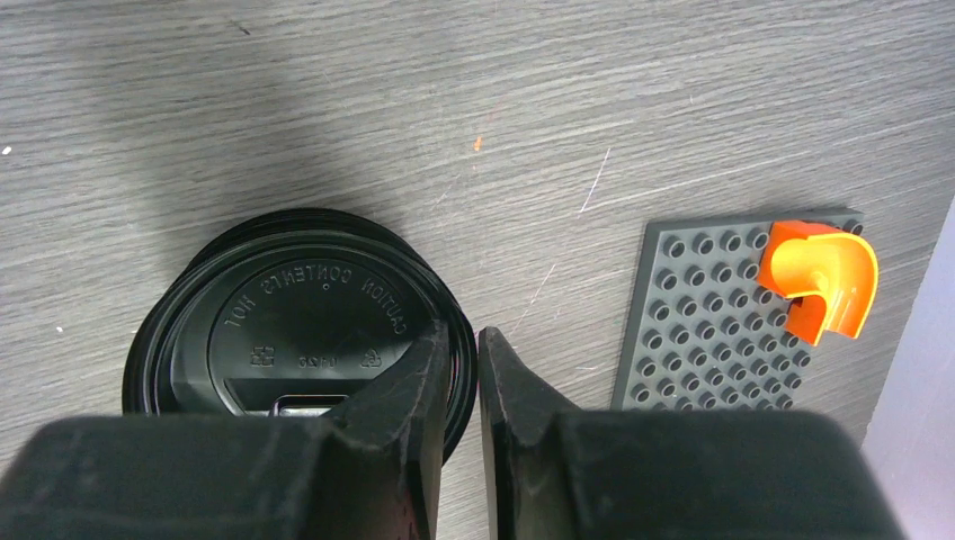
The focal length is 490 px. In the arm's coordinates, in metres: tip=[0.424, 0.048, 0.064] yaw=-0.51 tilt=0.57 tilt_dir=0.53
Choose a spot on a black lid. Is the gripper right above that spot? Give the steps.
Black lid: at (296, 308)
Spot straight below the gripper: (461, 335)
Error right in the image ≈ -0.046 m
Error up in the image ≈ 0.017 m
Image right, in the arm's axes = (cos(yaw), sin(yaw)) = (cos(-0.51), sin(-0.51)) = (0.873, -0.488)
Image up, in the arm's axes = (-sin(yaw), cos(yaw)) = (0.488, 0.873)
Move = error right * image right + error up * image up = -0.046 * (0.873, -0.488) + 0.017 * (0.488, 0.873) = (-0.032, 0.037) m
Target = tip + move = (0.424, 0.048) + (-0.032, 0.037) = (0.392, 0.085) m
Distance to move = sqrt((-0.032)^2 + 0.037^2) = 0.049 m
Lined up (within 0.02 m)? 0.049 >= 0.02, so no
